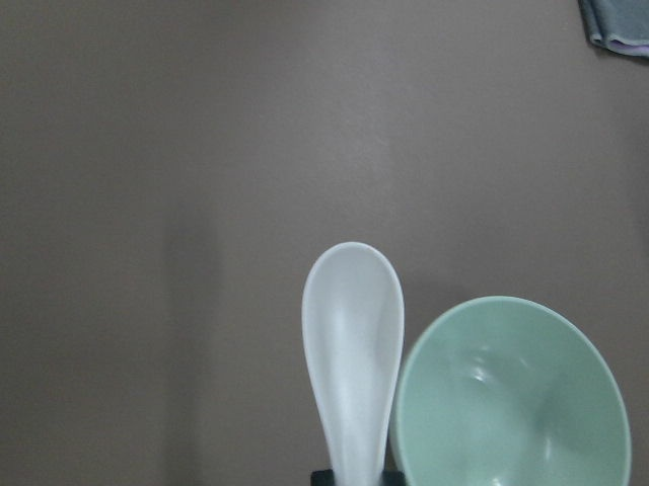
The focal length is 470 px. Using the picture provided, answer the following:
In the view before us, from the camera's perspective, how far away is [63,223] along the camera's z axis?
0.906 feet

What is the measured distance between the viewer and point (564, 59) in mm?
429

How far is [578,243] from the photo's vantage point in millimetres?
360

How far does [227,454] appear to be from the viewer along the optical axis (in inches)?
10.03

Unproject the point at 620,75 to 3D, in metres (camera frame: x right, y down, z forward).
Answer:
(0.276, -0.160, 0.439)

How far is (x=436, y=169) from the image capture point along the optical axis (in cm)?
35.2

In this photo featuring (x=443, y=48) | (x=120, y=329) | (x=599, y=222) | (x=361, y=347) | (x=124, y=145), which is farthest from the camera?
(x=443, y=48)

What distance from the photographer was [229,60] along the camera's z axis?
0.343 m

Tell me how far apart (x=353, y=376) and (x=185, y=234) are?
0.171 metres

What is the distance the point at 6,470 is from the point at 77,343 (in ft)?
0.218

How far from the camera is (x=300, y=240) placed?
30.7 cm

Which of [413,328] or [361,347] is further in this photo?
[413,328]

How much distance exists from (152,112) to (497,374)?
0.282m

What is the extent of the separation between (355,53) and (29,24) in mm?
230

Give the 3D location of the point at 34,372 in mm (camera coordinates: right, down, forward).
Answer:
(-152, 66, 247)

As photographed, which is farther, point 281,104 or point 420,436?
point 281,104

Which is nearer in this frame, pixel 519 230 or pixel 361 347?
pixel 361 347

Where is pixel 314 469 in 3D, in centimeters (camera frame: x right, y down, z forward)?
(-0.6, 12.5, 26.3)

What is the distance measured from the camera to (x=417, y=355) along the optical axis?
245mm

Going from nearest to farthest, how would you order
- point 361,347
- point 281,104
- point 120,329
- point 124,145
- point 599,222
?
1. point 361,347
2. point 120,329
3. point 124,145
4. point 281,104
5. point 599,222

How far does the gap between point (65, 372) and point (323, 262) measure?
0.550ft

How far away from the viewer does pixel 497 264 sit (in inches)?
13.25

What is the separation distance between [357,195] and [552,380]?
0.169 metres
